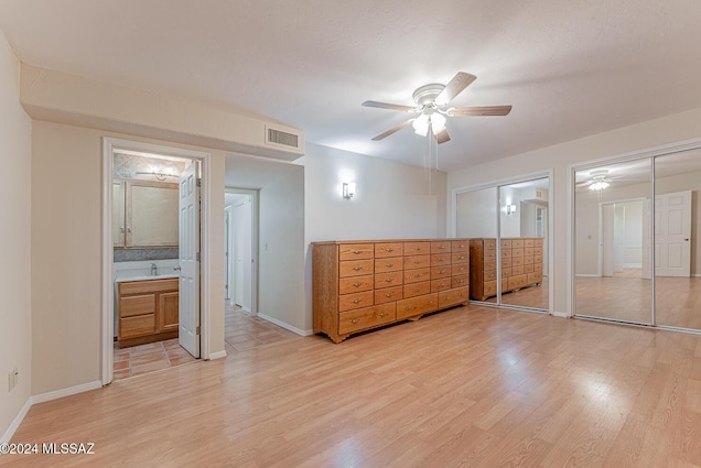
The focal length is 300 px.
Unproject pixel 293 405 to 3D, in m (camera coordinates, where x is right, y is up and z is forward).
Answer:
(-0.42, -1.26, 2.18)

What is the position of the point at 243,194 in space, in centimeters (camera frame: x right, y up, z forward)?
(-179, 66, 494)

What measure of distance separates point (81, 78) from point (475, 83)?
10.5ft

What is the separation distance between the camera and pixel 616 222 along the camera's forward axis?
432 centimetres

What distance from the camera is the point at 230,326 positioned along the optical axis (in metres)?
4.30

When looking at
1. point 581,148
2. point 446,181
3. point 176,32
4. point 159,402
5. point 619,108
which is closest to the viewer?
point 176,32

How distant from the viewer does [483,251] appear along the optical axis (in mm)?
5525

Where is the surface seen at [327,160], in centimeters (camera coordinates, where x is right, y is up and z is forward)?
(-32, 103, 416)

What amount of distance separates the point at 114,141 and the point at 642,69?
14.8 ft

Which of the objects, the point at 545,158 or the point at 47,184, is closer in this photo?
the point at 47,184

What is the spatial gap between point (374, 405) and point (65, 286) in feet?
8.66

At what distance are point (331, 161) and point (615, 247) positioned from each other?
4376mm

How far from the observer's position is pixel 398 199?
17.0 ft

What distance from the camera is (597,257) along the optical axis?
179 inches

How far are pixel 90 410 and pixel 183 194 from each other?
7.31ft

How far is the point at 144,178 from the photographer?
13.3ft

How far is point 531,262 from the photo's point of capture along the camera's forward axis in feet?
18.5

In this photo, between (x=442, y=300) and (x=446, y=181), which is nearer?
(x=442, y=300)

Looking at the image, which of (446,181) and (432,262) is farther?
(446,181)

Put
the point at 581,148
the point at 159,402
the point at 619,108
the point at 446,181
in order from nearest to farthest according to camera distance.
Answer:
the point at 159,402 < the point at 619,108 < the point at 581,148 < the point at 446,181

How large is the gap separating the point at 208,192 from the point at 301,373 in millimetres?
2055

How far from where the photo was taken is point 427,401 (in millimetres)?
2205

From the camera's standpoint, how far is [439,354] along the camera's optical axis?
312 cm
